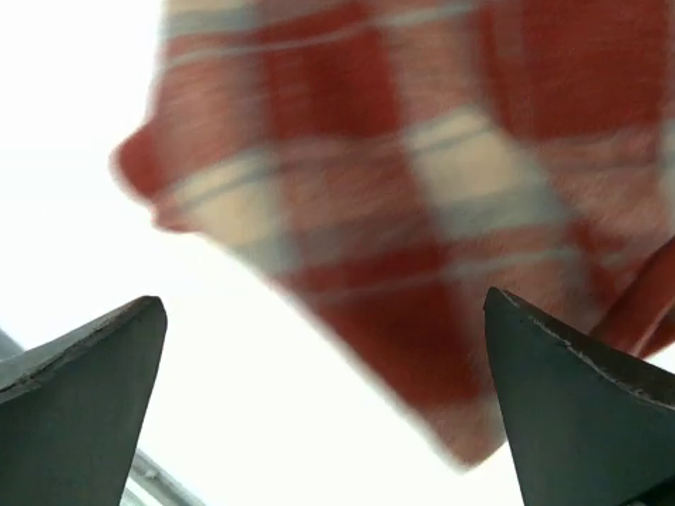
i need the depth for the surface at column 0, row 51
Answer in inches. I'd estimate 13.6 inches.
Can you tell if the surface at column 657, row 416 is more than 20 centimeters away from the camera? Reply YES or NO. NO
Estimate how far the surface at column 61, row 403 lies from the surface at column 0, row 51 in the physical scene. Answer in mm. It comes to 335 millimeters.
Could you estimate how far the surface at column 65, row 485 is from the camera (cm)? Maybe 9.8 centimeters.
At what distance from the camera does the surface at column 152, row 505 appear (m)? The depth is 0.380 meters.
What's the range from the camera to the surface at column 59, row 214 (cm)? I'd estimate 35.6 centimeters.
